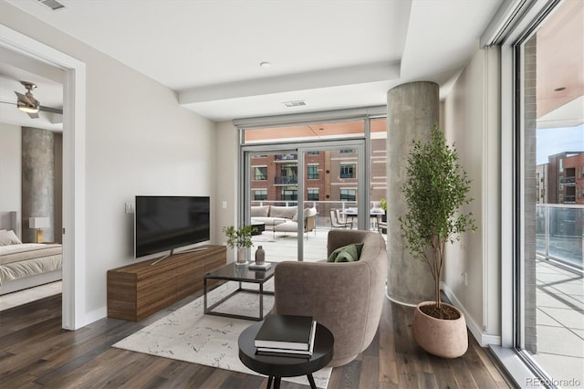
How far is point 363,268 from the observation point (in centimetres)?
192

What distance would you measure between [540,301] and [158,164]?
410cm

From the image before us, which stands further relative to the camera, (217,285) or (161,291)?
(217,285)

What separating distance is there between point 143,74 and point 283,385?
365 cm

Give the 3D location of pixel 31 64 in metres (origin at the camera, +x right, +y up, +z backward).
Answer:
(-2.45, 1.22, -2.81)

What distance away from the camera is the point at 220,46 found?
118 inches

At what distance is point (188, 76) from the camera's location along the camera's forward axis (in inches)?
147

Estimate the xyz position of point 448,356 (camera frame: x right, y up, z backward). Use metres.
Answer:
(1.17, -1.21, -2.24)

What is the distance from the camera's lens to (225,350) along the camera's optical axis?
242 centimetres

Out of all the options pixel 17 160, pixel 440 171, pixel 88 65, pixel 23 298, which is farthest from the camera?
pixel 17 160

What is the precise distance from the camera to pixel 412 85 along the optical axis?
11.3 ft

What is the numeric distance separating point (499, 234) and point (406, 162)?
1.29m

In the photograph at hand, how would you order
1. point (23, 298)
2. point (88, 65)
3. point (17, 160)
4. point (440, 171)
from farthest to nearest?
point (17, 160) > point (23, 298) > point (88, 65) > point (440, 171)

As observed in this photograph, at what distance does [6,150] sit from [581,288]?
7.49 meters

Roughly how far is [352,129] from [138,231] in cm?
324

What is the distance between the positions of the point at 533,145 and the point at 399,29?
4.82 ft

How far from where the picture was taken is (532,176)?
2.18 m

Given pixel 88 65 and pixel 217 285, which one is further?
pixel 217 285

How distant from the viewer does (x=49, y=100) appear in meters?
4.55

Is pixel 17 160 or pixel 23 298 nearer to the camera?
pixel 23 298

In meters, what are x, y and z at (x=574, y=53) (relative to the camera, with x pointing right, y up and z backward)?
(1.58, 0.79, -1.68)

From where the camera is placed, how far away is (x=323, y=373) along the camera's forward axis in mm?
2084

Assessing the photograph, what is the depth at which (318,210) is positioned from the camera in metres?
4.78
